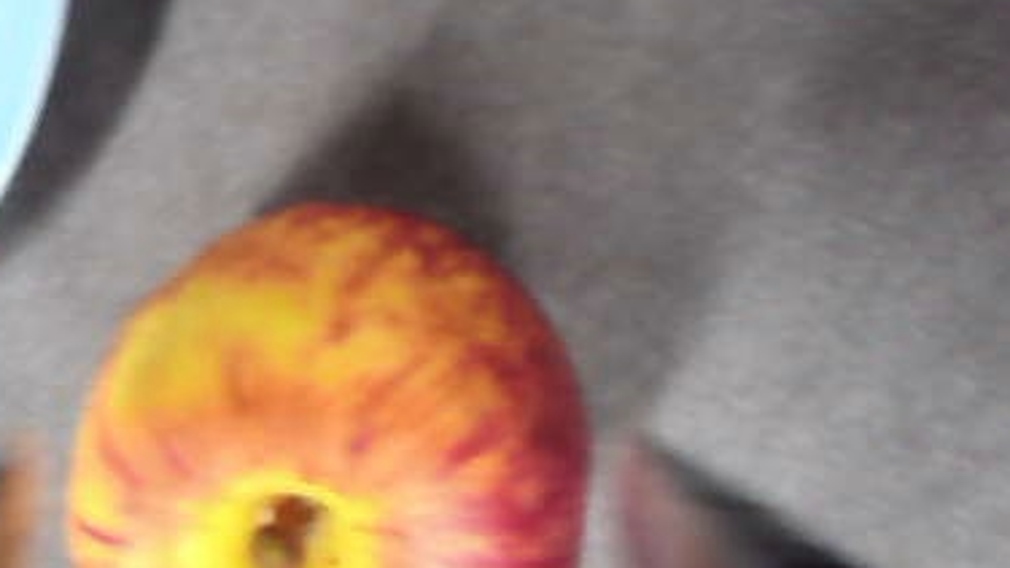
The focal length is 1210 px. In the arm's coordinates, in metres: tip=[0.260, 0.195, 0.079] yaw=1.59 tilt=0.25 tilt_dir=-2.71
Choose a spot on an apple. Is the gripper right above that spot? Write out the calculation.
Apple: pixel (332, 485)
Spot straight below the gripper: (327, 464)
Error right in the picture ≈ 0.000 m
Error up in the picture ≈ -0.002 m
Picture right, in the arm's axes = (cos(yaw), sin(yaw)) = (cos(1.59), sin(1.59)) = (-0.019, 1.000)
Picture up, in the arm's axes = (-sin(yaw), cos(yaw)) = (-1.000, -0.019)
Move = error right × picture right + error up × picture up = 0.000 × (-0.019, 1.000) + (-0.002) × (-1.000, -0.019) = (0.002, 0.000) m
New position = tip + move = (0.260, 0.195) + (0.002, 0.000) = (0.262, 0.195) m
Distance to move = √(0.002² + 0.000²) = 0.002 m
Lined up (within 0.02 m)? 0.002 < 0.02, so yes
